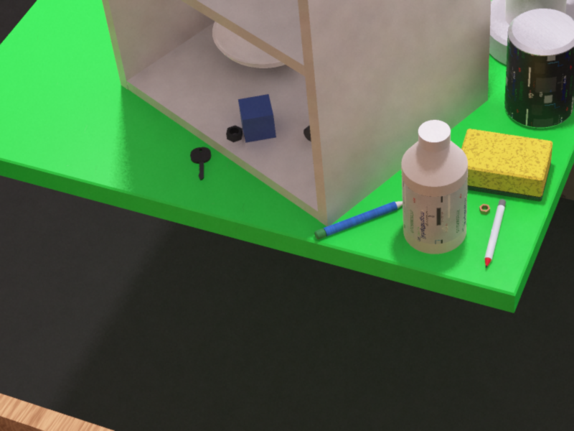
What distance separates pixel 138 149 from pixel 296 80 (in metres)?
0.19

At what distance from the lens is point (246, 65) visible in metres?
1.54

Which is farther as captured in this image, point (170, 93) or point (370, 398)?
point (370, 398)

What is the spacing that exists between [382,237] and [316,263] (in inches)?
31.32

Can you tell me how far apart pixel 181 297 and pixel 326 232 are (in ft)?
2.63

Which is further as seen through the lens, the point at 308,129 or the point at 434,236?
the point at 308,129

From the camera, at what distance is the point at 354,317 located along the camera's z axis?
211.1cm

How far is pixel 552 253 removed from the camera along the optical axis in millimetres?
2165

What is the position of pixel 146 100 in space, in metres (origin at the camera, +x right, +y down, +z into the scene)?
(-0.158, -0.130, 1.563)

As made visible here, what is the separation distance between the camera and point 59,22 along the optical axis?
1.68 m

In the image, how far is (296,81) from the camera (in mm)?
1548

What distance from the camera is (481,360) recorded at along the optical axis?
2036 millimetres

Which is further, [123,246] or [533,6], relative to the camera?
[123,246]

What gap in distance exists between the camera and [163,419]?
2.01m

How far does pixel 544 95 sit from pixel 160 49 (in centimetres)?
44.3

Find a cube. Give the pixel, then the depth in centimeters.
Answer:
(257, 118), 146.5 centimeters

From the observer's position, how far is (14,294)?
2197 millimetres

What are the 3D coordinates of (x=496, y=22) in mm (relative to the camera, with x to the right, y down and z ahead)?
(236, -217, 1556)

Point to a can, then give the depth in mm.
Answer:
(540, 68), 1419 mm
